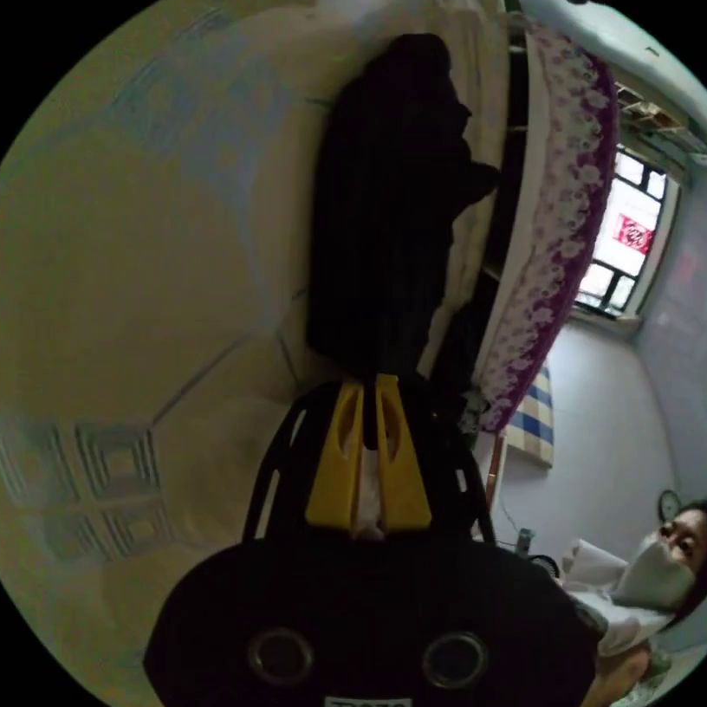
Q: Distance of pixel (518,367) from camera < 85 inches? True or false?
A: True
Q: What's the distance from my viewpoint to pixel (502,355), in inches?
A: 44.7 inches or so.
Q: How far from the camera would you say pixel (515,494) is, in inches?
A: Close to 51.3 inches.
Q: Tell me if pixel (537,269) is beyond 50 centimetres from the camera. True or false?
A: True
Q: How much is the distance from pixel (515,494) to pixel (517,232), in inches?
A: The distance is about 64.7 inches.
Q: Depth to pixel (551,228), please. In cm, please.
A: I'd say 67.9 centimetres.
